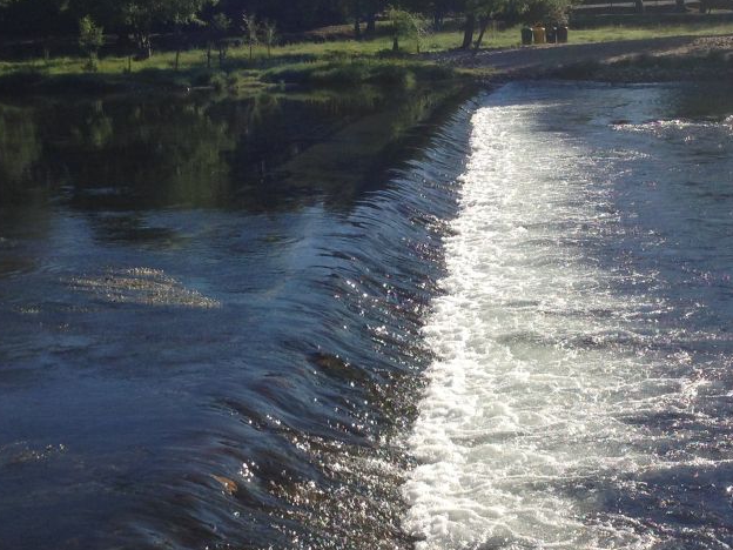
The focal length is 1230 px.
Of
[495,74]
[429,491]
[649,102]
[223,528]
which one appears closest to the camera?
[223,528]

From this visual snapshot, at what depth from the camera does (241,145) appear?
32.0 m

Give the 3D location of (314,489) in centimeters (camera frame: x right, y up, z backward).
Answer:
(-39, -162, -930)

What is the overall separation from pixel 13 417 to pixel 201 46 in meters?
57.1

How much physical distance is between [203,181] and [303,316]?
12.2 m

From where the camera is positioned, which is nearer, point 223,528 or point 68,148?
point 223,528

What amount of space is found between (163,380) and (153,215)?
10194mm

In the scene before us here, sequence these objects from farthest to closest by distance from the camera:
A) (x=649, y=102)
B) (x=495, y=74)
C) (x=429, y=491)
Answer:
(x=495, y=74), (x=649, y=102), (x=429, y=491)

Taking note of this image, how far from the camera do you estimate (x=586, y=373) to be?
40.7 feet

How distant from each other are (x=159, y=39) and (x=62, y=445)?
6095 centimetres

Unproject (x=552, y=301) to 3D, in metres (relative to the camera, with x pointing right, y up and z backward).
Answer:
(2.35, -0.33, -15.44)

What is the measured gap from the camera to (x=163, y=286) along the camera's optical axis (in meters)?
15.5

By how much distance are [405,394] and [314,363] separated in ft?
3.11

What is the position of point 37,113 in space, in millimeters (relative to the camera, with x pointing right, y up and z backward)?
(-11471, 5619, -43846)

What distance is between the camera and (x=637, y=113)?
36.9 meters

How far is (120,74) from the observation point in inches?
2103

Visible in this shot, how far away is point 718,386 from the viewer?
11866 mm

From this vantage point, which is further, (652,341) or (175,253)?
(175,253)

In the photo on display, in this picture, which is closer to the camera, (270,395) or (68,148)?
(270,395)

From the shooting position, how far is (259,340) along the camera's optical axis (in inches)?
498

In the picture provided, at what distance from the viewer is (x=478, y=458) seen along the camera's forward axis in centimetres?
1046

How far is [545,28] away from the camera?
59.4 meters

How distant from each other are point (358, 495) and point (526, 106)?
1259 inches
